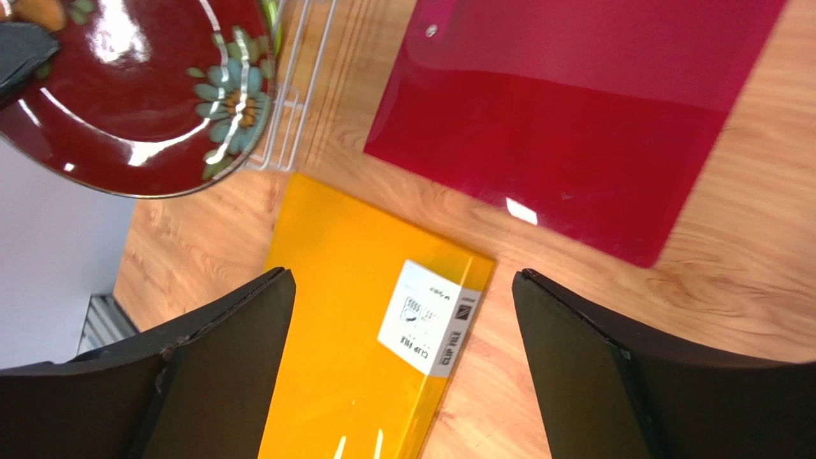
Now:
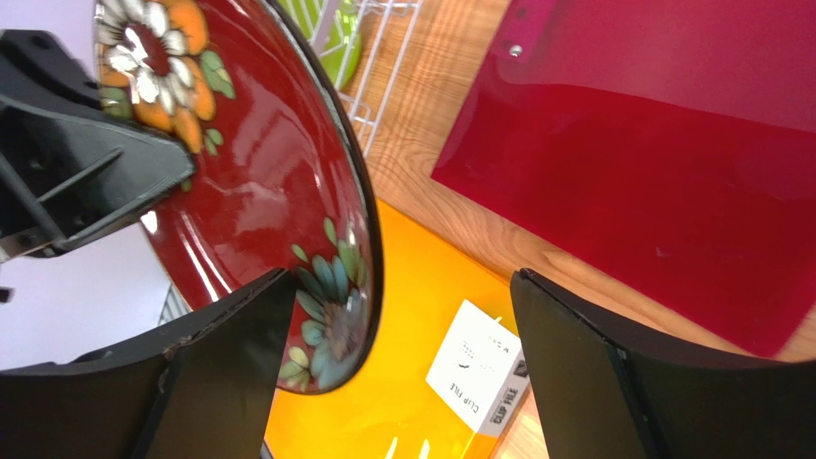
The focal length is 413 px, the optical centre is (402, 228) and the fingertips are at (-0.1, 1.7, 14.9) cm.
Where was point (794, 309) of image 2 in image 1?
[665, 227]
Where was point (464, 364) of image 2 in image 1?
[411, 317]
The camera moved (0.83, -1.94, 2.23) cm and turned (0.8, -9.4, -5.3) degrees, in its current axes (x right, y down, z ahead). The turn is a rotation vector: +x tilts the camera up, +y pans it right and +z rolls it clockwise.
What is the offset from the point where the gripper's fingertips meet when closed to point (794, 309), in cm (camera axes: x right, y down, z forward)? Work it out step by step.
Same point in image 1: (665, 227)
Lens distortion: small
Corrected for the turn = (665, 227) rotated by (-0.8, 9.4, 5.3) degrees = (771, 264)
Parallax in y = 264 - 309 = -45 px
Pixels from centre = 264 - 228 = 36 px
Depth = (focal length · move down - pixels from centre · move ahead) / parallax = (413 · (-1.94) - 36 · 2.23) / (-45) = (-801.22 - 80.28) / (-45) = -881.5 / (-45) = 19.6 cm
Right of the camera ≈ 18.9 cm
Down from the camera ≈ 3.9 cm
From the fingertips = (right, down, depth) - fingertips = (18.9, 3.9, 19.6) - (-0.1, 1.7, 14.9) = (19.0, 2.2, 4.7) cm
Between the fingers? no
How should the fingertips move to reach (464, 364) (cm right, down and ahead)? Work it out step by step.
Same point in image 1: (411, 317)
Lens distortion: small
Corrected for the turn = (411, 317) rotated by (-0.8, 9.4, 5.3) degrees = (471, 328)
Parallax in y = 328 - 364 = -36 px
Pixels from centre = 328 - 228 = 100 px
Depth = (focal length · move down - pixels from centre · move ahead) / parallax = (413 · (-1.94) - 100 · 2.23) / (-36) = (-801.22 - 223) / (-36) = -1024.22 / (-36) = 28.5 cm
Right of the camera = (x - centre x) · depth / focal length = (464 - 402) · 28.5 / 413 = 4.3 cm
Down from the camera = (y - centre y) · depth / focal length = (364 - 228) · 28.5 / 413 = 9.4 cm
From the fingertips = (right, down, depth) - fingertips = (4.3, 9.4, 28.5) - (-0.1, 1.7, 14.9) = (4.4, 7.7, 13.6) cm
Between the fingers? no
